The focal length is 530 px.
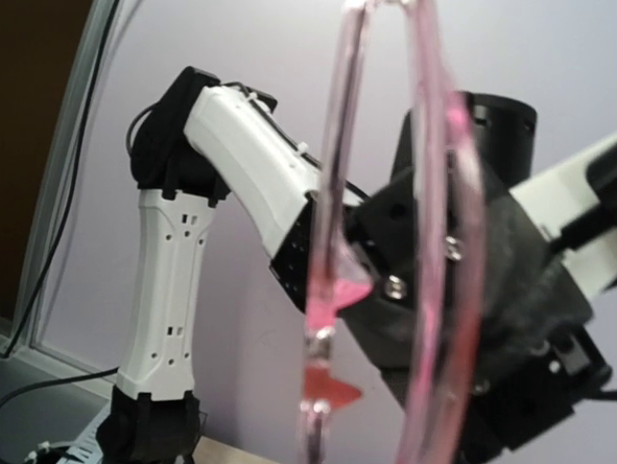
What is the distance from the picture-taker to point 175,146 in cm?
44.7

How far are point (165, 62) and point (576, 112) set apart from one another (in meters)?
0.543

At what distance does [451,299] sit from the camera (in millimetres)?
150

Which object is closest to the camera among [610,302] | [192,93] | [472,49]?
[192,93]

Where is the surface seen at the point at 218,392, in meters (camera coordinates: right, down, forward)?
(-0.128, 0.229, 0.739)

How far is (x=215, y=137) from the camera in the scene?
40.3 centimetres

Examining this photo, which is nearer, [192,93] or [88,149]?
[192,93]

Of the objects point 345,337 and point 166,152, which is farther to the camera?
point 345,337

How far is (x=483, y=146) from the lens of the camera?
24.5 cm

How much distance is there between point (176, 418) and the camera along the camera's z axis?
1.580 feet

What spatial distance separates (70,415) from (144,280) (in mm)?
290

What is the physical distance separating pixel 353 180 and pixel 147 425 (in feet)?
1.271

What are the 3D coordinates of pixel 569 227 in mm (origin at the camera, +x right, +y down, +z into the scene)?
(90, -2, 174)

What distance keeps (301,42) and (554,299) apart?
22.94 inches

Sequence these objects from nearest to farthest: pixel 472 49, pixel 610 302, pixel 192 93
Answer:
pixel 192 93
pixel 472 49
pixel 610 302

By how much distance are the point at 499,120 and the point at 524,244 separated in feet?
0.378

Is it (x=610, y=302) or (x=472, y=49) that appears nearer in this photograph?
(x=472, y=49)

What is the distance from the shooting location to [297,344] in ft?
2.345

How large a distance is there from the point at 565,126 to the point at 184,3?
0.524 meters

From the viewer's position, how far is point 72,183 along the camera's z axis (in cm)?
70.0

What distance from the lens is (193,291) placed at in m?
0.498

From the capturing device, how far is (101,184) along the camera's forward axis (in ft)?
2.338

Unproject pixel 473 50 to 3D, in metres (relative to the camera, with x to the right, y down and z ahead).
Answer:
(0.208, -0.228, 0.638)
